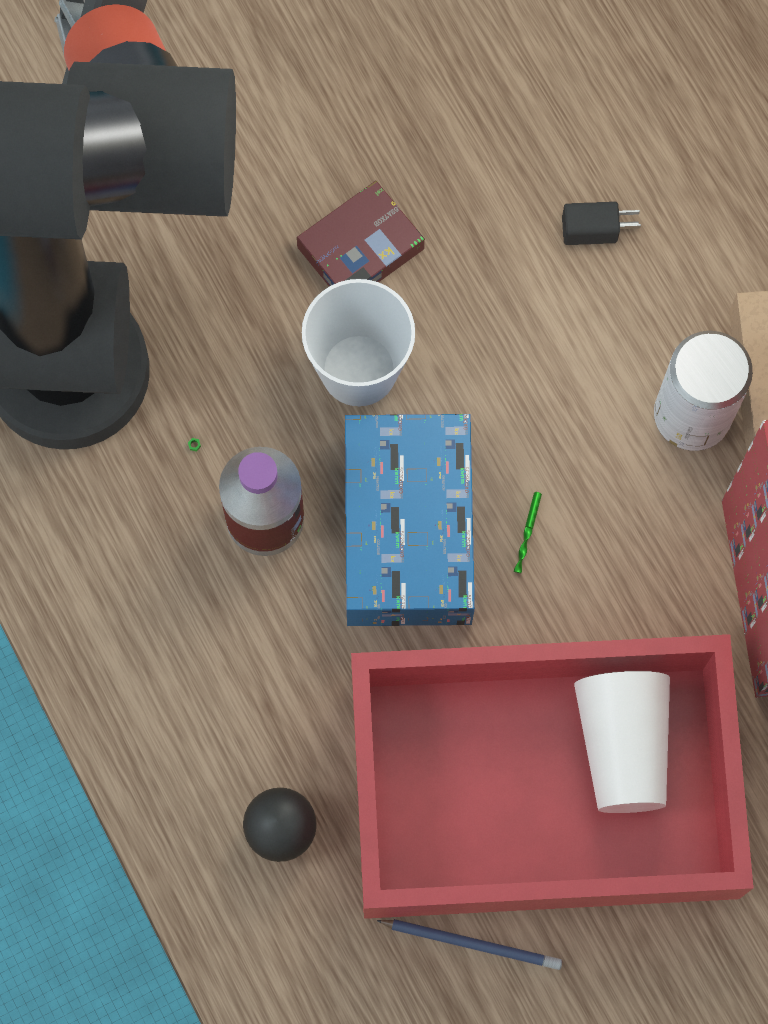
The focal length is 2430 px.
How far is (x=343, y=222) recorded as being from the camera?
2062 millimetres

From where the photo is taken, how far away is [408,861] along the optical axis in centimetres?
194.1

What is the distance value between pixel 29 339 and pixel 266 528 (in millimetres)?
239

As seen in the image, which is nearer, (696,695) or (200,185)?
(200,185)

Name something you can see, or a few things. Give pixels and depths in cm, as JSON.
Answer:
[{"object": "cup", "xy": [626, 738], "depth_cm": 189.8}, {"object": "ball", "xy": [279, 824], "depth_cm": 189.4}]

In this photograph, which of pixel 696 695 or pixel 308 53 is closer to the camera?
pixel 696 695

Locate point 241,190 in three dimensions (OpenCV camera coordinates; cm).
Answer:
(-12.3, -27.8, 209.7)

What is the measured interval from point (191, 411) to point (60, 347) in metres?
0.188

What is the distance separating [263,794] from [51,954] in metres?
0.993

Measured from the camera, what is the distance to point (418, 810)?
1952 millimetres

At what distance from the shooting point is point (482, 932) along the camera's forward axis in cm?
193.0

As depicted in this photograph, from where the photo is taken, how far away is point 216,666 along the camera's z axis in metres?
1.986

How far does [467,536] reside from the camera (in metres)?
1.954

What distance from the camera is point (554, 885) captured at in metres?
1.865

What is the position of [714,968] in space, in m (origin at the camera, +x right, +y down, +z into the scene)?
(0.262, 0.362, 1.923)

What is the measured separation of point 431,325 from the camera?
6.776ft

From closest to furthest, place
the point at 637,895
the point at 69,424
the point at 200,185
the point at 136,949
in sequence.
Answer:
the point at 200,185 < the point at 637,895 < the point at 69,424 < the point at 136,949

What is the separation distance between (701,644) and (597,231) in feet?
1.236
